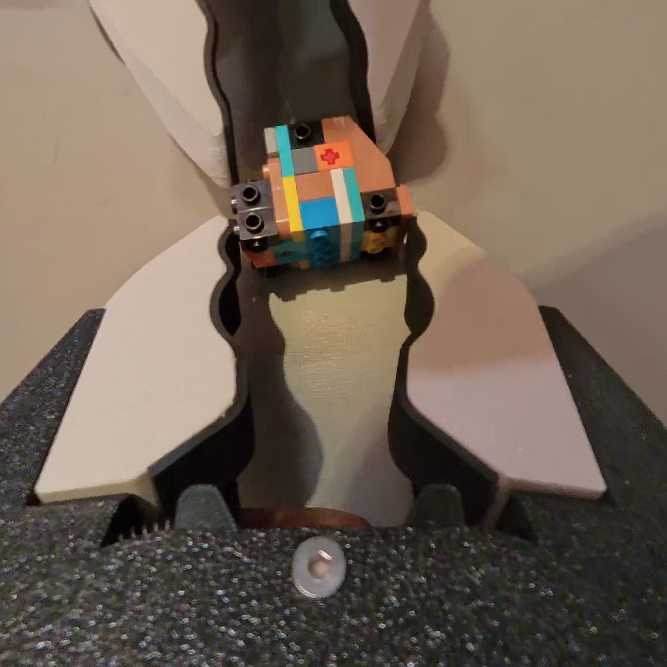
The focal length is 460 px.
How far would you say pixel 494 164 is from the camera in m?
0.149

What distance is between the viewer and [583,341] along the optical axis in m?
0.086

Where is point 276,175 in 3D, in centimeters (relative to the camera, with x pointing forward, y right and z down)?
(11.6, -1.5, -4.3)

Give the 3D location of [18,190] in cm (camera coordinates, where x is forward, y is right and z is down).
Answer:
(15.9, -11.6, -5.4)

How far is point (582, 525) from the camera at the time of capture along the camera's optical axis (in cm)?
6.3

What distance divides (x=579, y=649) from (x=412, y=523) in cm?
1.9

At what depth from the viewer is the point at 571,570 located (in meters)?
0.056

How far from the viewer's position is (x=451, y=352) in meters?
0.084

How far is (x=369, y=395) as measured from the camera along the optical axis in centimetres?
14.5

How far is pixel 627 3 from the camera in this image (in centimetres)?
15.1

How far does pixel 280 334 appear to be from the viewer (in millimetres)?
148

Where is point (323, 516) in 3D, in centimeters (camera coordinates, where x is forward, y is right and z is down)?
(14.2, -0.3, 4.9)

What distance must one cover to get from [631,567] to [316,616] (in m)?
0.037

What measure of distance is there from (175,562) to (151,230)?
12.5 cm

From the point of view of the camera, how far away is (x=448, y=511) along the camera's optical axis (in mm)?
63
